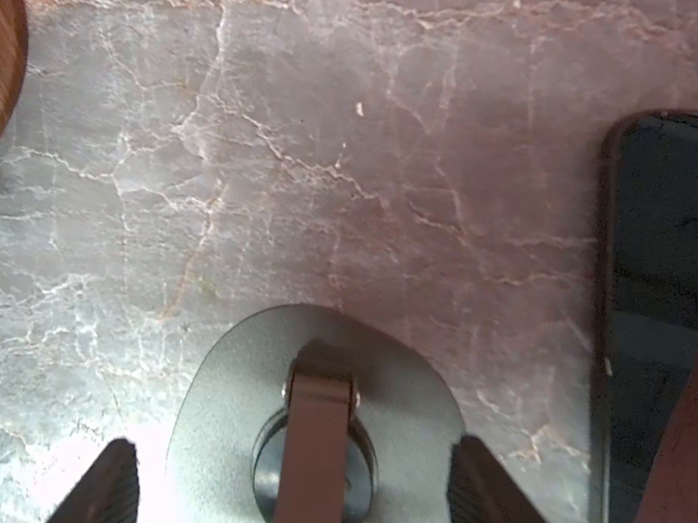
dark grey stand pixel:
(x=227, y=381)
estimated depth of pixel (x=566, y=363):
16.0 centimetres.
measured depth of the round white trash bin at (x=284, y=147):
No round white trash bin in this image.
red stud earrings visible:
False.
